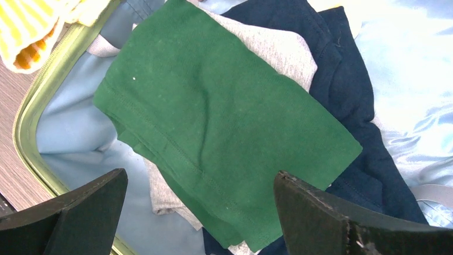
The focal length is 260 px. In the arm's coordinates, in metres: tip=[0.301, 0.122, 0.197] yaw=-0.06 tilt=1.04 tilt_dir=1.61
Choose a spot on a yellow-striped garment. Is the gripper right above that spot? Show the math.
Yellow-striped garment: pixel (25, 23)
Going straight down, the gripper lands at: (217, 179)
Error right in the picture: about -0.178 m
Error up in the picture: about 0.149 m
Picture right, in the arm's axes = (cos(yaw), sin(yaw)) = (cos(-0.06), sin(-0.06)) = (0.998, -0.060)
Picture up, in the arm's axes = (-sin(yaw), cos(yaw)) = (0.060, 0.998)
Move = error right * picture right + error up * picture up = -0.178 * (0.998, -0.060) + 0.149 * (0.060, 0.998) = (-0.169, 0.159) m
New position = tip + move = (0.301, 0.122) + (-0.169, 0.159) = (0.132, 0.281) m
Length of the move = sqrt((-0.169)^2 + 0.159^2) = 0.232 m
Lined up (within 0.02 m)? 0.232 >= 0.02, so no
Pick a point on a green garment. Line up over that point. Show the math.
Green garment: pixel (212, 115)
Going straight down, the gripper lands at: (217, 179)
Error right in the picture: about -0.004 m
Error up in the picture: about 0.065 m
Picture right, in the arm's axes = (cos(yaw), sin(yaw)) = (cos(-0.06), sin(-0.06)) = (0.998, -0.060)
Picture up, in the arm's axes = (-sin(yaw), cos(yaw)) = (0.060, 0.998)
Move = error right * picture right + error up * picture up = -0.004 * (0.998, -0.060) + 0.065 * (0.060, 0.998) = (0.000, 0.065) m
New position = tip + move = (0.301, 0.122) + (0.000, 0.065) = (0.301, 0.187) m
Length of the move = sqrt(0.000^2 + 0.065^2) = 0.065 m
Lined up already (within 0.02 m)? 0.065 >= 0.02, so no
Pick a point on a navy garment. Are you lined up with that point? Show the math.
Navy garment: pixel (369, 185)
Going straight down, the gripper lands at: (217, 179)
Error right in the picture: about 0.152 m
Error up in the picture: about -0.005 m
Picture right, in the arm's axes = (cos(yaw), sin(yaw)) = (cos(-0.06), sin(-0.06)) = (0.998, -0.060)
Picture up, in the arm's axes = (-sin(yaw), cos(yaw)) = (0.060, 0.998)
Move = error right * picture right + error up * picture up = 0.152 * (0.998, -0.060) + (-0.005) * (0.060, 0.998) = (0.151, -0.014) m
New position = tip + move = (0.301, 0.122) + (0.151, -0.014) = (0.452, 0.108) m
Length of the move = sqrt(0.151^2 + (-0.014)^2) = 0.152 m
Lined up (within 0.02 m)? 0.152 >= 0.02, so no
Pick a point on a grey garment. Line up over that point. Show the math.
Grey garment: pixel (279, 46)
Going straight down, the gripper lands at: (217, 179)
Error right in the picture: about 0.069 m
Error up in the picture: about 0.142 m
Picture right, in the arm's axes = (cos(yaw), sin(yaw)) = (cos(-0.06), sin(-0.06)) = (0.998, -0.060)
Picture up, in the arm's axes = (-sin(yaw), cos(yaw)) = (0.060, 0.998)
Move = error right * picture right + error up * picture up = 0.069 * (0.998, -0.060) + 0.142 * (0.060, 0.998) = (0.077, 0.138) m
New position = tip + move = (0.301, 0.122) + (0.077, 0.138) = (0.378, 0.260) m
Length of the move = sqrt(0.077^2 + 0.138^2) = 0.158 m
Lined up already (within 0.02 m)? 0.158 >= 0.02, so no
